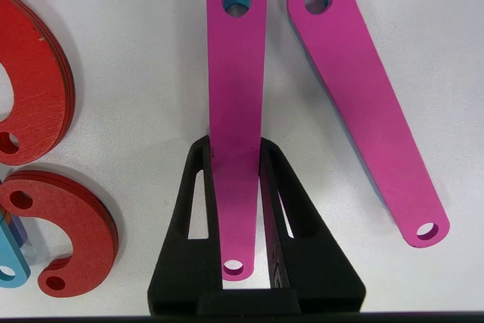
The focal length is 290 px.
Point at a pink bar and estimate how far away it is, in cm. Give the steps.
Position in the image: (333, 32)
Edges: (347, 128), (398, 104)
Size in the image = sqrt((398 - 347)^2 + (128 - 104)^2) = 56 px
True size: about 2.0 cm
Depth = focal length * true size / size in the image = 290 * 2.0 / 56 = 10.4 cm
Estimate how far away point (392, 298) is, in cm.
16.3
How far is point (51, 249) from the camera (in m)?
0.15
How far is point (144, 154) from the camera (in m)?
0.13
